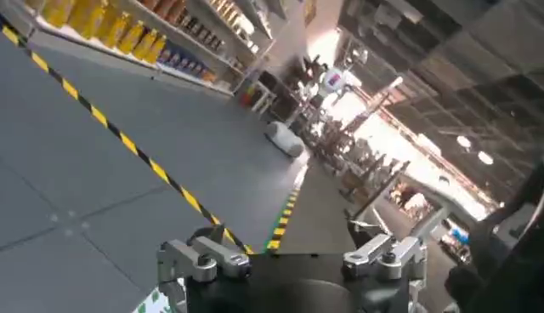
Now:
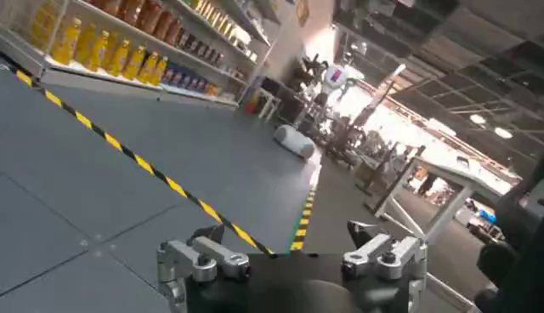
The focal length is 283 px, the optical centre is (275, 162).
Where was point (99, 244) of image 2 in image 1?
[71, 222]
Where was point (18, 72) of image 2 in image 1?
[5, 29]
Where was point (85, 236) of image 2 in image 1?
[57, 212]
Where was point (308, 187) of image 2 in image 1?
[292, 187]
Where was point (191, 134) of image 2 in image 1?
[181, 119]
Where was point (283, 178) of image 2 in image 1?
[268, 174]
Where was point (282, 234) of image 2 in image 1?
[261, 231]
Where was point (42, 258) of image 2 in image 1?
[5, 230]
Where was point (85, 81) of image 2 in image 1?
[76, 48]
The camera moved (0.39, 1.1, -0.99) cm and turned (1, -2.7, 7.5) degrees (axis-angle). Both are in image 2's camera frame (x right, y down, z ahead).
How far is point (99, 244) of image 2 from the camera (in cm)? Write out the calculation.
In image 1: (71, 222)
Lens distortion: small
Corrected for the turn = (71, 222) rotated by (-1, 2.7, -7.5) degrees = (99, 250)
Disparity in y = 250 − 244 = 6 px, too small to triangulate
Depth by eye ≈ 75.1 cm
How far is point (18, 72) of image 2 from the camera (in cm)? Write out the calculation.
In image 1: (5, 29)
Lens distortion: small
Corrected for the turn = (5, 29) rotated by (-1, 2.7, -7.5) degrees = (17, 74)
Disparity in y = 74 − 72 = 2 px, too small to triangulate
Depth by eye ≈ 137.6 cm
